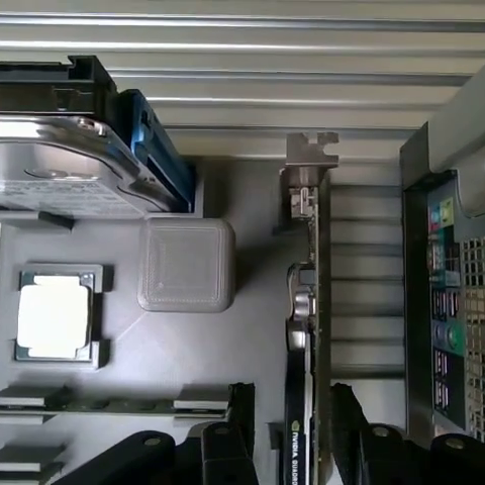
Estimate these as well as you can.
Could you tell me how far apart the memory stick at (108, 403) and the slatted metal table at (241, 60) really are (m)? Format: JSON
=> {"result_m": 0.246}
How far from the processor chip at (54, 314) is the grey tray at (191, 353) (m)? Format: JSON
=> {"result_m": 0.087}
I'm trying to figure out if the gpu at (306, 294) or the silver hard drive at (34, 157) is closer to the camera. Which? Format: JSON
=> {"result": "silver hard drive"}
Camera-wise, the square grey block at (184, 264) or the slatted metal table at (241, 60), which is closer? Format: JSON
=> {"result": "square grey block"}
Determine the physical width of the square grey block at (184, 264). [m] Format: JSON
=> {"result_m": 0.028}
